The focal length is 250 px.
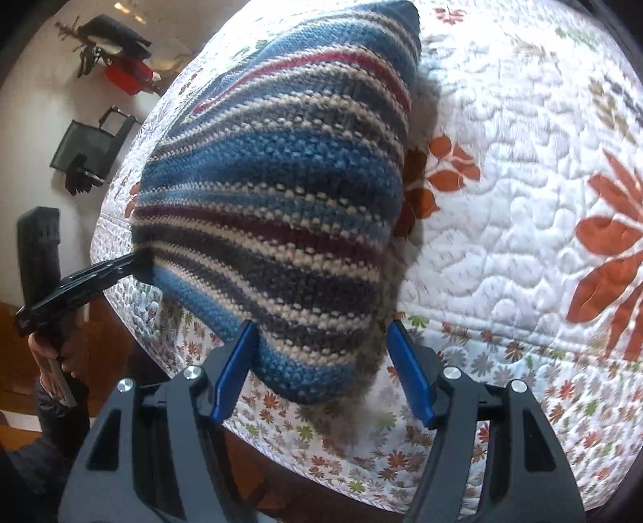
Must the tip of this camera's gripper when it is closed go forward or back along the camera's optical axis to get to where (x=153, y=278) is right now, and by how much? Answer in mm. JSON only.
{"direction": "forward", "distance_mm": 61}

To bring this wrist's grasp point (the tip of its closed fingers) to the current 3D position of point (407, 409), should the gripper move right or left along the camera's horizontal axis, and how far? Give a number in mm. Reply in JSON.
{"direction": "right", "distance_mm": 49}

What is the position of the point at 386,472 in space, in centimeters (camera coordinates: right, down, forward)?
(4.2, 13.7, 11.6)

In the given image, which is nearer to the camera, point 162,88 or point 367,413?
point 367,413

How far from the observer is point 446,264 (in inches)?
5.30

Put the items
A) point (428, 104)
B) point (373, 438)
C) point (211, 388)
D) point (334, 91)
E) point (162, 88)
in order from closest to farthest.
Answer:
point (211, 388), point (334, 91), point (373, 438), point (428, 104), point (162, 88)

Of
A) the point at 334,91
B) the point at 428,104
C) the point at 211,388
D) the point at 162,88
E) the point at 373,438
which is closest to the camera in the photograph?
the point at 211,388

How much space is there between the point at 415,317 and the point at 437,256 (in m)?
0.04

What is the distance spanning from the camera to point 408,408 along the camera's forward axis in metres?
0.12

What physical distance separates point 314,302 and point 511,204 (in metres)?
0.13

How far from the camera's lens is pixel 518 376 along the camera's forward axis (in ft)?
0.33

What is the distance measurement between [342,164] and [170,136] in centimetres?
18.5

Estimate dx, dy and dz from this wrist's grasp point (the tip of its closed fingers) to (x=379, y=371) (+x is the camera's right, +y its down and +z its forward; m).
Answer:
(0.033, 0.029, 0.009)

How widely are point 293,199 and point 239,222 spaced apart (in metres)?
0.03

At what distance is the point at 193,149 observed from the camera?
5.83 inches

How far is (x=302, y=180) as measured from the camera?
96 millimetres

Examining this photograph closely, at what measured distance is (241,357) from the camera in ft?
0.30

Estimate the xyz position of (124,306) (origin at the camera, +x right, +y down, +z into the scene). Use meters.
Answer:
(-0.311, 0.066, 0.290)

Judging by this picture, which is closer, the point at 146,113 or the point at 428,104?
the point at 428,104

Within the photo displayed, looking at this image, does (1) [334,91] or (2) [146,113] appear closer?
(1) [334,91]

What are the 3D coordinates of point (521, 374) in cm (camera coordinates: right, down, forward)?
(11.6, 6.5, 9.9)

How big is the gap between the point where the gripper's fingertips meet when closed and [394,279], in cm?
5.4

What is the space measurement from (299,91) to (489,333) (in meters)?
0.17

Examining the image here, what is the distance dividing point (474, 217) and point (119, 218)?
56.9 centimetres

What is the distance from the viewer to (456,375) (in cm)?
7.1

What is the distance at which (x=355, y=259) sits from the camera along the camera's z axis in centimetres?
10.5

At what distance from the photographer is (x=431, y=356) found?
0.283 ft
